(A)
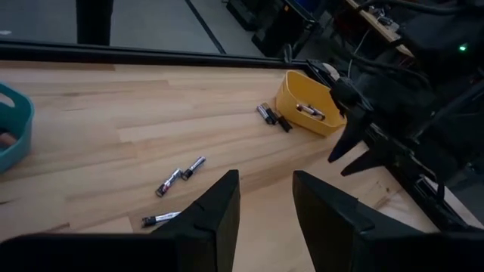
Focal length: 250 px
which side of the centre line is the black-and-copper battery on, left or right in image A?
left
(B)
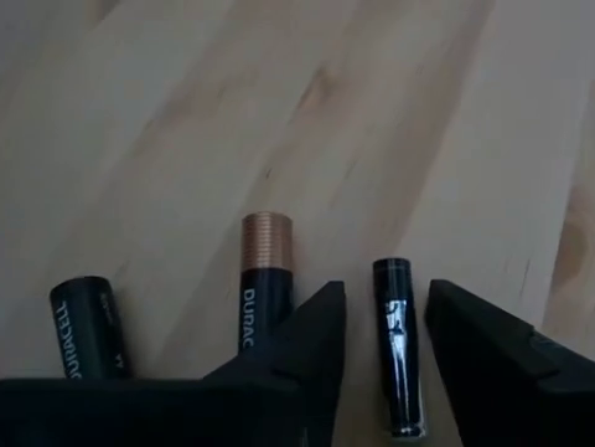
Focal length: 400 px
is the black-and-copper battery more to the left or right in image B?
right
